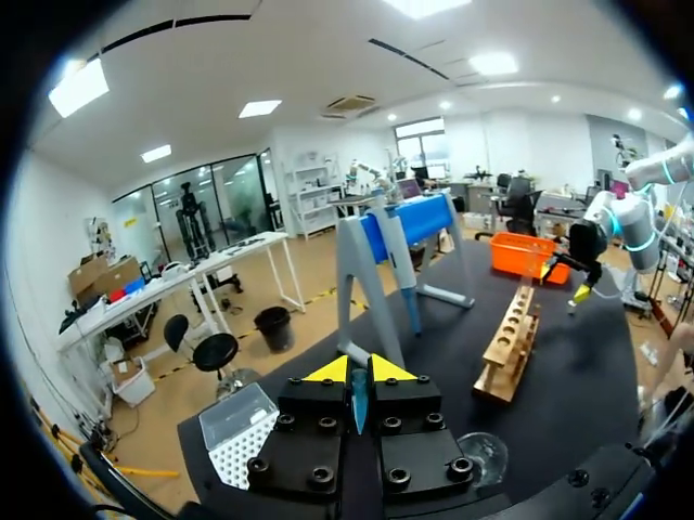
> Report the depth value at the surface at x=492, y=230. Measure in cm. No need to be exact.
about 243 cm
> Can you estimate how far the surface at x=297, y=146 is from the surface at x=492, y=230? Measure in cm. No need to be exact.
about 410 cm
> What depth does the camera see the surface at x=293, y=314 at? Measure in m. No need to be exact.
about 2.08 m
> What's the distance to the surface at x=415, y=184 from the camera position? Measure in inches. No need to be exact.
about 96 in
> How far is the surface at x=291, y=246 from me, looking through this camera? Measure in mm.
about 4303 mm
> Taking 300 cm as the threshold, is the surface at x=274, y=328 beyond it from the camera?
no
